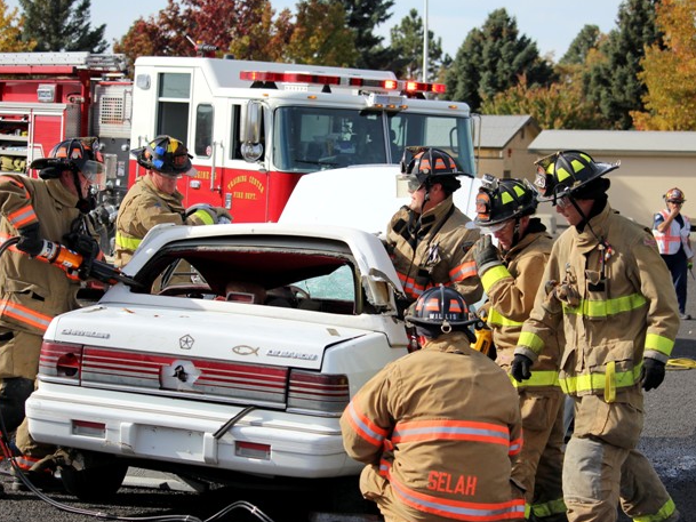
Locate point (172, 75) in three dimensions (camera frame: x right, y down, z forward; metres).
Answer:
(-1.97, -2.07, 13.97)

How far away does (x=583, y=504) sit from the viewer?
5660 millimetres

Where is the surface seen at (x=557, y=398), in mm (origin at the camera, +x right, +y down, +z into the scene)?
(1078, 707, 6345)

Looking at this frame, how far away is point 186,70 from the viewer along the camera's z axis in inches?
540

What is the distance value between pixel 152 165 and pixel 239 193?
15.2ft

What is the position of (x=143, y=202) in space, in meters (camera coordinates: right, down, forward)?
(-1.33, -0.38, 8.10)

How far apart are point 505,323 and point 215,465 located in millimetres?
1821

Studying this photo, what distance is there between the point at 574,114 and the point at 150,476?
185ft

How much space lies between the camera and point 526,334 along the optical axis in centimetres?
612

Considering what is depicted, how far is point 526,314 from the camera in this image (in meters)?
6.47

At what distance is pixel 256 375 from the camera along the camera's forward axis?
5626 mm

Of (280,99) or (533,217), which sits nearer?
(533,217)

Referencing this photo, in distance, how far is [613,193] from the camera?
47883mm

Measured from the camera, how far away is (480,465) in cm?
472

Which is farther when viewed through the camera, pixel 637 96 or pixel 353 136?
pixel 637 96

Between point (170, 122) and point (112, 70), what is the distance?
6.97 ft

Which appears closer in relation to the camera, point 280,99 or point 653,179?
point 280,99

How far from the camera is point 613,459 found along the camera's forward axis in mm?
5712

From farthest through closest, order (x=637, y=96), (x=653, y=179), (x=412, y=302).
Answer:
(x=637, y=96), (x=653, y=179), (x=412, y=302)

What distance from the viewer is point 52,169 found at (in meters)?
6.96

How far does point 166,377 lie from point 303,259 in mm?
1498

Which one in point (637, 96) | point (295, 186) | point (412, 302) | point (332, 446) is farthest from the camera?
point (637, 96)

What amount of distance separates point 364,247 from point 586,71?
64.3 meters
